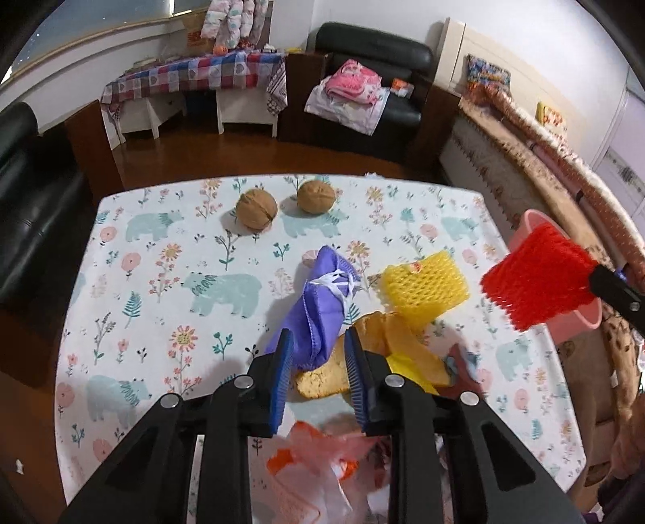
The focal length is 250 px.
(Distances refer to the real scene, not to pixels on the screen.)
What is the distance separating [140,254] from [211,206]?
0.087 metres

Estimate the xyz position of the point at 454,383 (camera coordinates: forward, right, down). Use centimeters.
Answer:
(14.7, 9.6, 7.9)

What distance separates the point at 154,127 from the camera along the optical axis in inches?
47.22

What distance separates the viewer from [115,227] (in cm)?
19.7

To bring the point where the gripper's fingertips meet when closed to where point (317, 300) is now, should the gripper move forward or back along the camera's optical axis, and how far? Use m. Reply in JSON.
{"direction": "forward", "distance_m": 0.023}

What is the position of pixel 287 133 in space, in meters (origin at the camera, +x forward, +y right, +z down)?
(1.244, -0.187, -0.794)

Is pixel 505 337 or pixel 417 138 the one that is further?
pixel 417 138

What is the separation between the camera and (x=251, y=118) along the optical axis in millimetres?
1230

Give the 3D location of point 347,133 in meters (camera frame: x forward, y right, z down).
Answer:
(1.185, 0.146, -0.751)

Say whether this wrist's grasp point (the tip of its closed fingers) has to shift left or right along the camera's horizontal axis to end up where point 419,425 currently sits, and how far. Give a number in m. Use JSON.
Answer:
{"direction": "right", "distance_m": 0.028}

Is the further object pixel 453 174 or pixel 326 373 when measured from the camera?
pixel 453 174

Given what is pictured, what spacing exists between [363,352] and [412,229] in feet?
0.649

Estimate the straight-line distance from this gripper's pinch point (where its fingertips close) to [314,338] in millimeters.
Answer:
13

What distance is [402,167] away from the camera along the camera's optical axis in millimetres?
1288

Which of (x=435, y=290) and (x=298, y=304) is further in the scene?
(x=435, y=290)

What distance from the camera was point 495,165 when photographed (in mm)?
748

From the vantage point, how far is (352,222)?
247 mm

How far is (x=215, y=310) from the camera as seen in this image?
17.5 cm

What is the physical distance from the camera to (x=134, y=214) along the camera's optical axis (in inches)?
8.22

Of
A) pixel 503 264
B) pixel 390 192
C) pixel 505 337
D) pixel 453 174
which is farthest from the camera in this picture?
pixel 453 174

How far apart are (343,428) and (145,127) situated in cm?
197.4

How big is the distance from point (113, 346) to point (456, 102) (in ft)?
4.946

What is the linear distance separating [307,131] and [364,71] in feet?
1.703

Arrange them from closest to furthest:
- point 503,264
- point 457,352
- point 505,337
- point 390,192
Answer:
point 503,264
point 457,352
point 505,337
point 390,192

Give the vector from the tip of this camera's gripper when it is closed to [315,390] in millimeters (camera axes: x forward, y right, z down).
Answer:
(7, -3, 36)

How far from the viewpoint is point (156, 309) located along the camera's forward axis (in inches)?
6.48

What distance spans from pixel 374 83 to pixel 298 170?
663 mm
